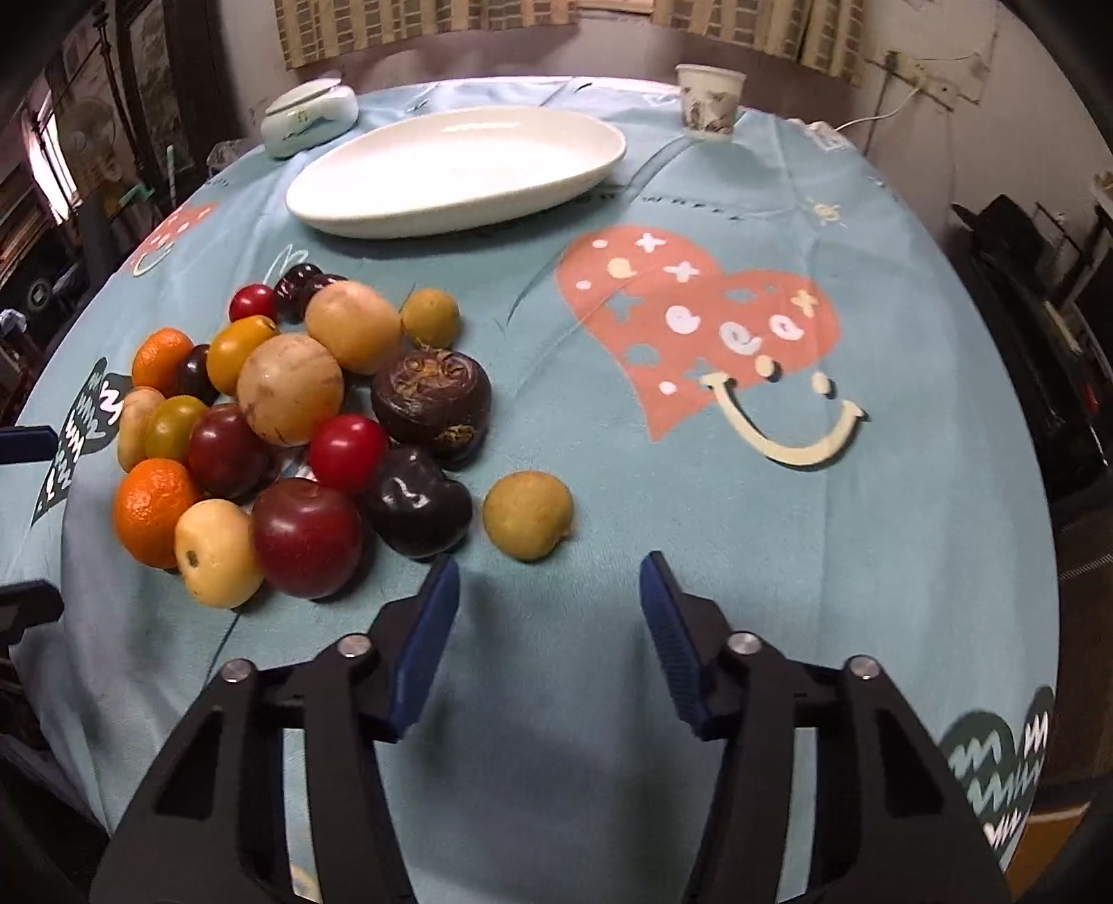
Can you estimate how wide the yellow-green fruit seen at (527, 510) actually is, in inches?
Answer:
1.1 in
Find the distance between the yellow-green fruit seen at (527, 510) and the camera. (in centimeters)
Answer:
12.4 cm
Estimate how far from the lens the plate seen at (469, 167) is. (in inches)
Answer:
10.9 in
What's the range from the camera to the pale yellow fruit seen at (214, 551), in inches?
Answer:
4.1 in
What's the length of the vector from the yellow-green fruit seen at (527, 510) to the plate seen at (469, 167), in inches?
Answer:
11.5 in
